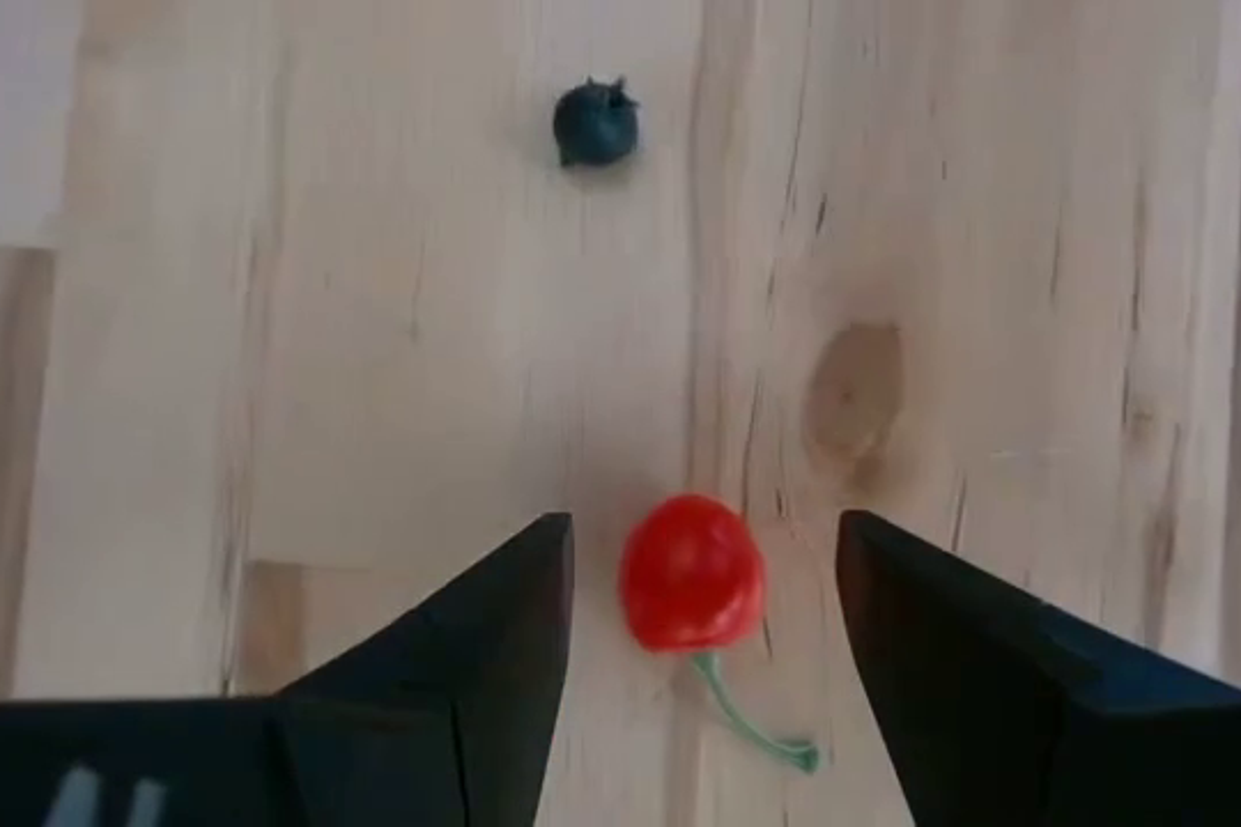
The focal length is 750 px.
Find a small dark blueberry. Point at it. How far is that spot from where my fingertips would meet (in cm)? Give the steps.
Where the fingertips would meet: at (718, 546), depth ~ 10.9 cm
Small dark blueberry: at (594, 122), depth ~ 12.8 cm
Ahead = object depth - fingertip depth = 12.8 - 10.9 = 1.9 cm
Right of the fingertips ~ -1.9 cm
Down from the fingertips ~ -6.9 cm
Straight-line distance = sqrt(ahead**2 + right**2 + down**2) = sqrt(1.9**2 + (-1.9)**2 + (-6.9)**2) = 7.4 cm
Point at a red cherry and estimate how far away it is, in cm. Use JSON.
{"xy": [690, 573], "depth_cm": 11.2}
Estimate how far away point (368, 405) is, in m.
0.136
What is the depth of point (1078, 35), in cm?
12.9
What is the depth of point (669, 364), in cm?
13.3
